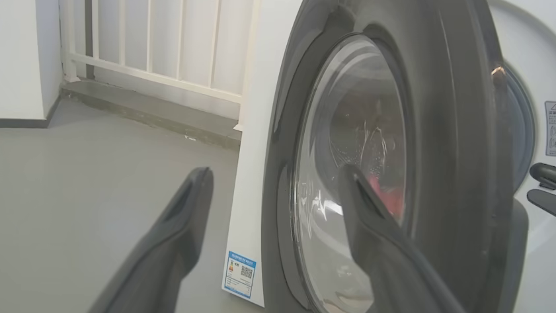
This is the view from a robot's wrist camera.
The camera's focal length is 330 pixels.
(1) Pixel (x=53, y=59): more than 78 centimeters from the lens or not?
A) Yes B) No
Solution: A)
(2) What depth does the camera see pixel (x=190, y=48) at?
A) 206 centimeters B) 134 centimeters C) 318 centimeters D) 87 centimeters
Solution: B)
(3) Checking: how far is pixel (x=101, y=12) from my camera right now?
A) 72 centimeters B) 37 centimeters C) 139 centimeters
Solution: C)
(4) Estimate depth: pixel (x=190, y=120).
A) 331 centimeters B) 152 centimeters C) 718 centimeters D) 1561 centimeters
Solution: B)
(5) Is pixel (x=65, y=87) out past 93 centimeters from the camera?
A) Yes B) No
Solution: A)
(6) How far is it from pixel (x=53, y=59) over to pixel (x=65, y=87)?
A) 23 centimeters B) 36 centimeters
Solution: A)
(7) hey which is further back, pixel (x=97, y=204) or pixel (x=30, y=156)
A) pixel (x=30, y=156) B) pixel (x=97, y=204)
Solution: A)
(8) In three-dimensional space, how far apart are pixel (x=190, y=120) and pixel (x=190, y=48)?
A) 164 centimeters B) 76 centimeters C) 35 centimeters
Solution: C)
